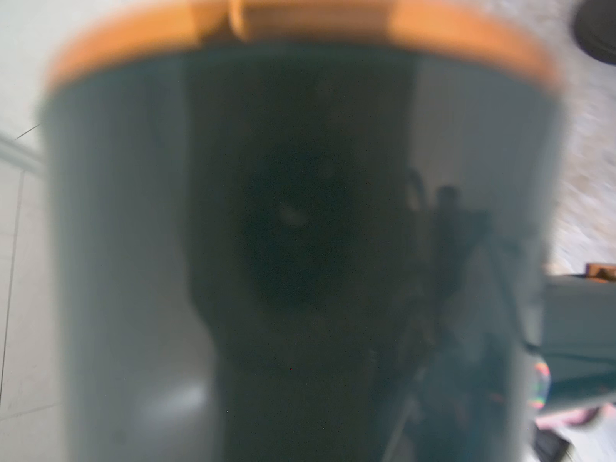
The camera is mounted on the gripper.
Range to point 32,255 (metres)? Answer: 0.383 m.
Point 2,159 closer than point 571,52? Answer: No
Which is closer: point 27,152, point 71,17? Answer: Point 71,17 is closer.
